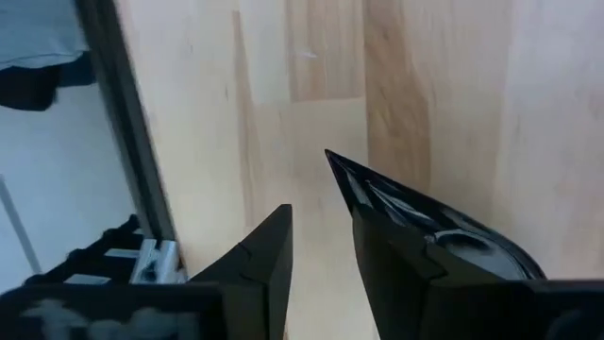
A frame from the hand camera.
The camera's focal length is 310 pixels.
Q1. Tell me how far into the scene the glossy black teardrop-shaped mini plate located at <444, 222> sits, measured from the camera.
A1. Estimated at 101 mm.

Q2. Sideways distance, fingertips to the glossy black teardrop-shaped mini plate located at <444, 222>?
A2. Looks like 37 mm right.

